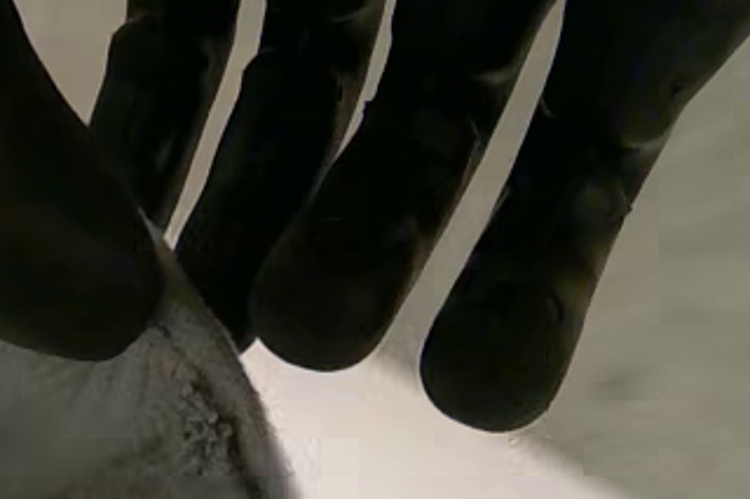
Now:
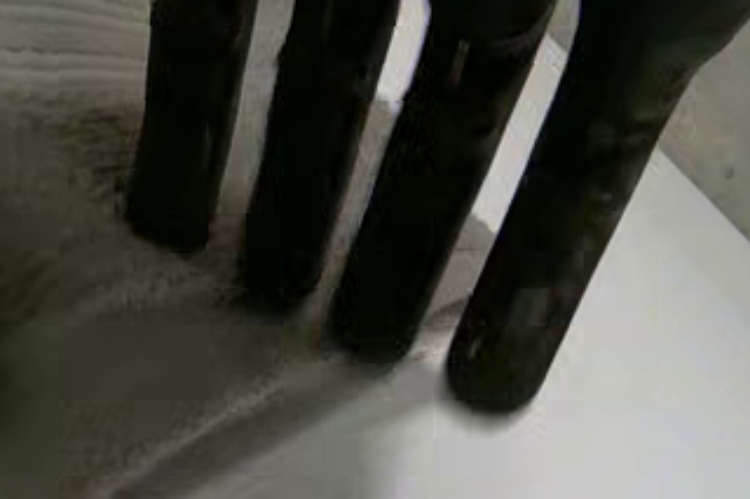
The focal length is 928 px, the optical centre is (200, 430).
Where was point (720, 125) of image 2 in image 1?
out of view
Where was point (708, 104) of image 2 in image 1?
out of view
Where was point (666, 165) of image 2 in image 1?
out of view
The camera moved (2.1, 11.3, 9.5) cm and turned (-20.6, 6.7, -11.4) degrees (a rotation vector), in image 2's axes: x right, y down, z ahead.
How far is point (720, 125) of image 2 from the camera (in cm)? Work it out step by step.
Same point in image 1: out of view, so can't triangulate
Depth ≈ 54.6 cm
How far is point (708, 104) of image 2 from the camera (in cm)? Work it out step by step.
Same point in image 1: out of view, so can't triangulate
Depth ≈ 54.5 cm
